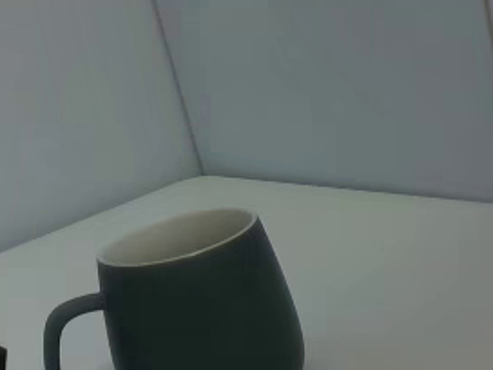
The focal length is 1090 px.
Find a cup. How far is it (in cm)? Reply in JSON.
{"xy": [207, 327], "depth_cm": 49.7}
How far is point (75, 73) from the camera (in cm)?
98.7
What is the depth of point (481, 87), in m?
0.700
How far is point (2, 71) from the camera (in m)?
0.954
